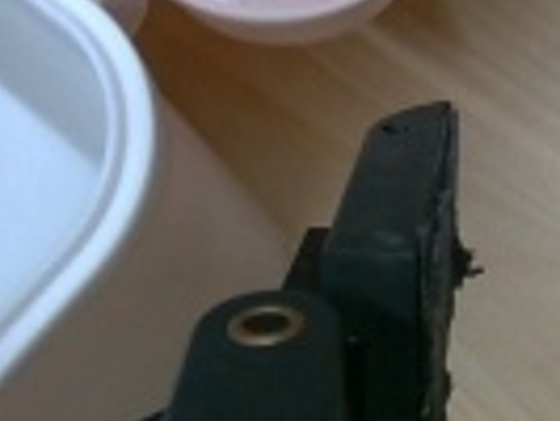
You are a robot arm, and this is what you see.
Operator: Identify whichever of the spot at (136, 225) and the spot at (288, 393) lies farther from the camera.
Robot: the spot at (136, 225)
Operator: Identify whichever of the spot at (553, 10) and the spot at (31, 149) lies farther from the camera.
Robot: the spot at (553, 10)
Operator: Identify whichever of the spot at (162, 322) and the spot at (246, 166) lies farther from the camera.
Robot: the spot at (246, 166)
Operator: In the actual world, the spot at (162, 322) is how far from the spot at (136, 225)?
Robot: 4.5 cm
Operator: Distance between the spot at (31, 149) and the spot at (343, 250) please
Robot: 9.1 cm
